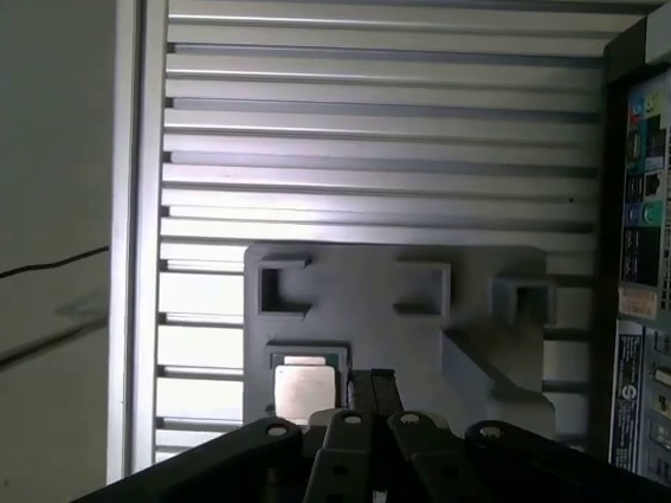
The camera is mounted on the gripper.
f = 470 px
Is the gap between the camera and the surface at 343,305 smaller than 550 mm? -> Yes
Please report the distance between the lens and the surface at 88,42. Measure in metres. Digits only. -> 1.148
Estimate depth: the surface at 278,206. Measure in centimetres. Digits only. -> 34.3
